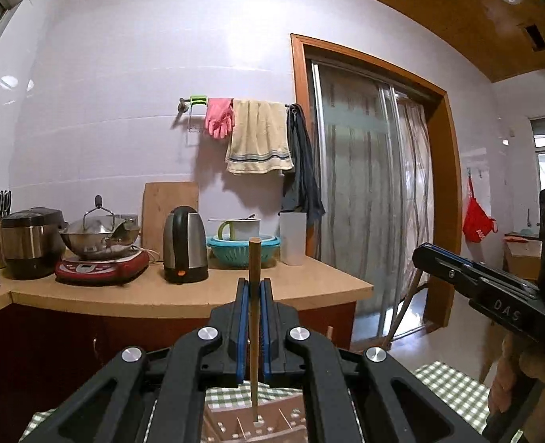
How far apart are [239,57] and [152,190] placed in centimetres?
84.9

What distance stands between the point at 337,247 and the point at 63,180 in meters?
1.673

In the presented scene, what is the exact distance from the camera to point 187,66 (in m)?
1.030

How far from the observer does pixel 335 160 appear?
1.562 metres

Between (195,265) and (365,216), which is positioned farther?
(365,216)

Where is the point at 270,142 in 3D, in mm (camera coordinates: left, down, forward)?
(4, -356, 1061)

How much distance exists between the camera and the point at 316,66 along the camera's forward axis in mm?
1314

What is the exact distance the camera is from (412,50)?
4.896 feet

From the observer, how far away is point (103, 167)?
945 mm

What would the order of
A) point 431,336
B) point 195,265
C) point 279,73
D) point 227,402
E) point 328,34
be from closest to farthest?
point 227,402, point 195,265, point 279,73, point 328,34, point 431,336

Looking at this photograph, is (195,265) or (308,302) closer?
(308,302)

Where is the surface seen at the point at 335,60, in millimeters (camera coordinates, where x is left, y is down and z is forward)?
(-438, -1071, 1339)

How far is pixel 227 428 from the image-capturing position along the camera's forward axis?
9.84 inches

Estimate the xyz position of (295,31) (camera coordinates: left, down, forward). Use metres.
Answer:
(-0.172, -1.183, 1.186)

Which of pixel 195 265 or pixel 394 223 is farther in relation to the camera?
pixel 394 223

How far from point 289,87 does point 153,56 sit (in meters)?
0.769

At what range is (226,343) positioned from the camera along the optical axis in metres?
0.074

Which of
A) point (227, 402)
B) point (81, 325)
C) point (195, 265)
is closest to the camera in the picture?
point (227, 402)

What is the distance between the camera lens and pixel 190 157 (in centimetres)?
106.5

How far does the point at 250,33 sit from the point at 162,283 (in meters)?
1.377

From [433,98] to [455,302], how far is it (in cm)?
179.4

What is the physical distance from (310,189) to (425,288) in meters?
1.695

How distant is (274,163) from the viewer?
41.44 inches
